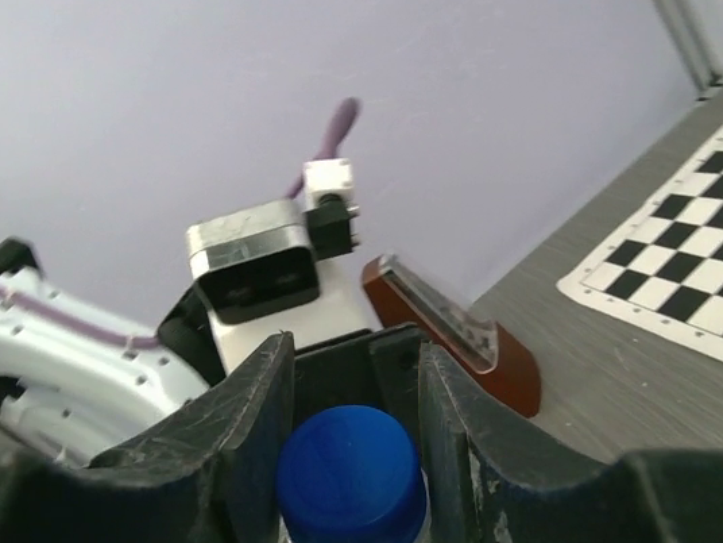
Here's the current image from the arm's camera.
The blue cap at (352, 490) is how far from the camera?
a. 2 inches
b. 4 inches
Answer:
b. 4 inches
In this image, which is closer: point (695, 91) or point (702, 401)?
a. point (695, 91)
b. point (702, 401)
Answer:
b. point (702, 401)
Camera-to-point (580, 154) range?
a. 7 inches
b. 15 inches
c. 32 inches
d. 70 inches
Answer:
c. 32 inches
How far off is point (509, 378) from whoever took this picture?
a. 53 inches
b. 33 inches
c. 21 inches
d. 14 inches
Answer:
c. 21 inches
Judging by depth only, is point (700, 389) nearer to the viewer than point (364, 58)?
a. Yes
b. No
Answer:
a. Yes
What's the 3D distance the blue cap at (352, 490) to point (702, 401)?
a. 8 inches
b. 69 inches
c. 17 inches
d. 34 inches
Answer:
c. 17 inches
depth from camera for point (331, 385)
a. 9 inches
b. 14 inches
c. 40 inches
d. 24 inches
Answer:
a. 9 inches
